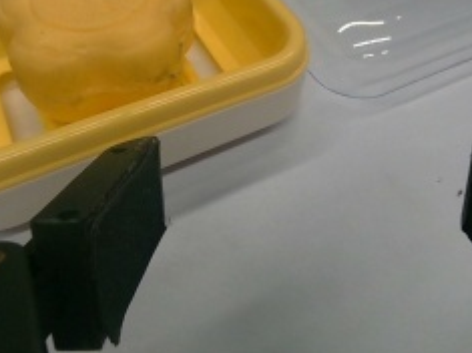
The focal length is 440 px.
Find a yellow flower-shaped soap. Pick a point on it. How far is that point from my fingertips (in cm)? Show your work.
Where the fingertips would meet: at (308, 169), depth ≈ 11.4 cm
Yellow flower-shaped soap: at (91, 23), depth ≈ 13.2 cm
Ahead = object depth − fingertip depth = 13.2 − 11.4 = 1.8 cm
Right of the fingertips ≈ -6.4 cm
Down from the fingertips ≈ -4.3 cm
Distance = √(ahead² + right² + down²) = √(1.8² + (-6.4)² + (-4.3)²) = 7.9 cm
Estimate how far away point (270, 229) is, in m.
0.145
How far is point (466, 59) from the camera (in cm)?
20.7
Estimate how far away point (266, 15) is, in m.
0.164
